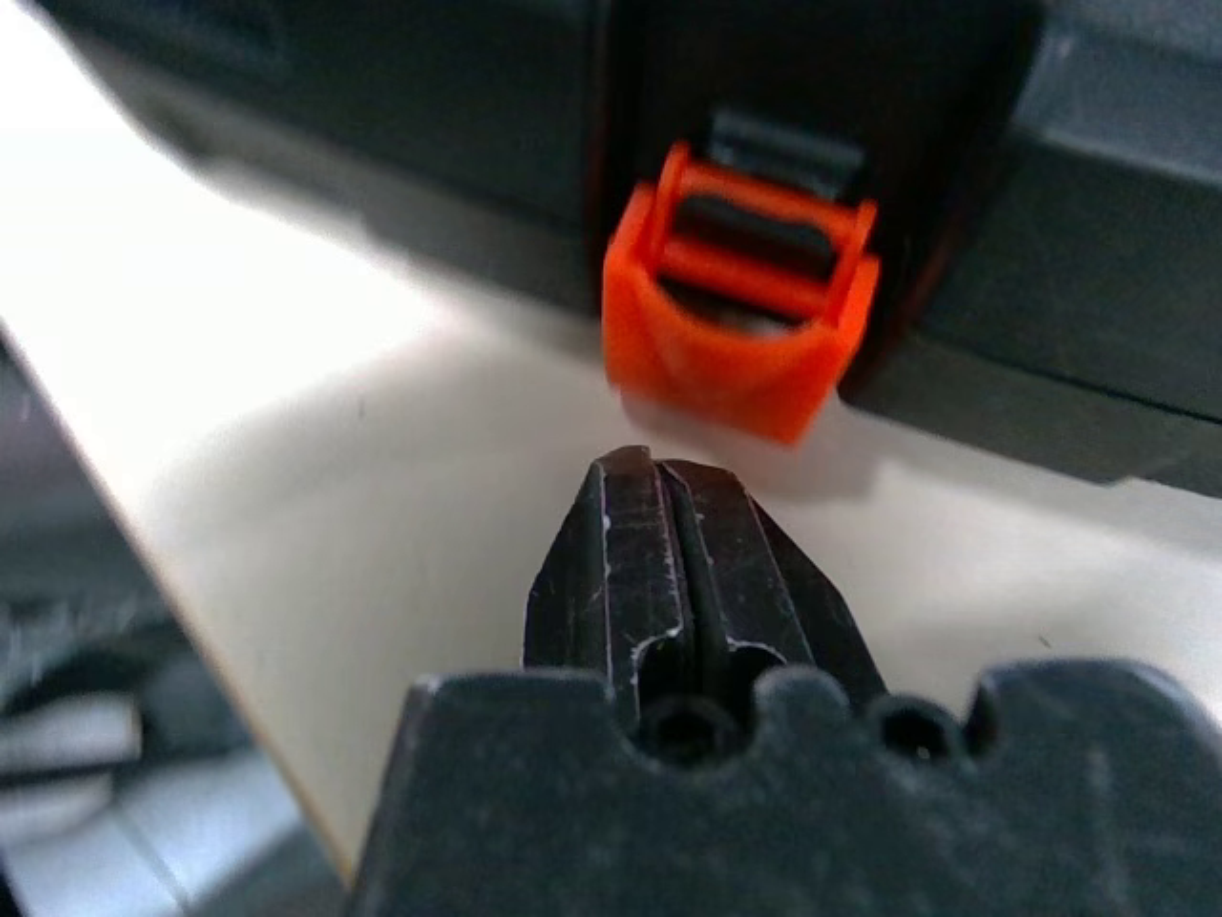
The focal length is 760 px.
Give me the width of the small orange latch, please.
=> 0.027 m
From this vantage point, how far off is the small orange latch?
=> 0.085 m
